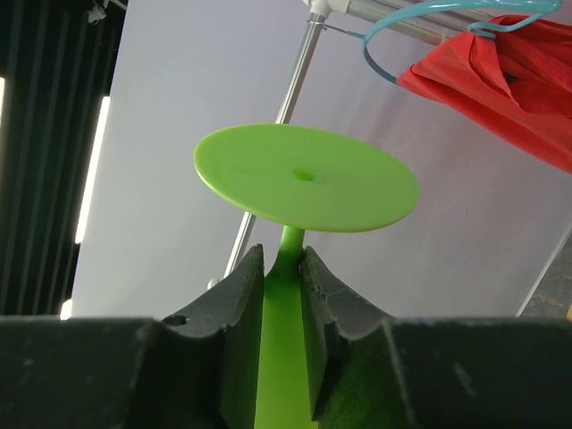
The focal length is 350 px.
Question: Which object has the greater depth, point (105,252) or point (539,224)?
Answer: point (105,252)

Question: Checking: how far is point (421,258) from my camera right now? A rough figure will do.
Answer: 29 in

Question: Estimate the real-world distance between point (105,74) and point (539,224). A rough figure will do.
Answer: 105 in

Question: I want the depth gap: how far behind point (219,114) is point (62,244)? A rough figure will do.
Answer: 77 in

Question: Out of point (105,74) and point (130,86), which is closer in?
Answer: point (130,86)

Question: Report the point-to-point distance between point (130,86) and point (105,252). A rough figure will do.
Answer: 15 in

